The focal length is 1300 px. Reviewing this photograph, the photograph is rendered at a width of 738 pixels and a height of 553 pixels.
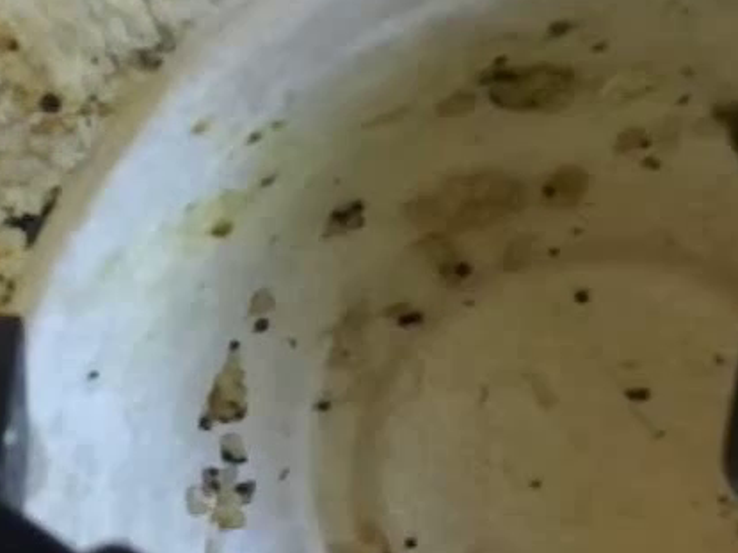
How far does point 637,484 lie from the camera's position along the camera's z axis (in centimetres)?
25.6

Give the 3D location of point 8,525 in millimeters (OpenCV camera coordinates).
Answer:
(-30, 21, 107)

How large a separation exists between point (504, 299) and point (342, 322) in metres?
0.030

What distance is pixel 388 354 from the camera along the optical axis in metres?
0.251

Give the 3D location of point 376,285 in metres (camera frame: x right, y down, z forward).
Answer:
(0.001, 0.002, 0.244)

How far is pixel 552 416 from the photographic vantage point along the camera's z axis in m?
0.255

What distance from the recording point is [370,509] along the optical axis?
257mm

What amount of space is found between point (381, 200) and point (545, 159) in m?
0.029

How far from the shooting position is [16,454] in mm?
125

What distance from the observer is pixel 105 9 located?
25.2cm

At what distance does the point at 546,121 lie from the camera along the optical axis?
8.94 inches

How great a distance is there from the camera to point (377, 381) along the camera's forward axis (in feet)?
0.828

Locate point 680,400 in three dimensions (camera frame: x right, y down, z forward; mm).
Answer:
(56, 23, 254)

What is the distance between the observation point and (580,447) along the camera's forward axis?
0.839 feet

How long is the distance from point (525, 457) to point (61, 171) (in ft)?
0.348
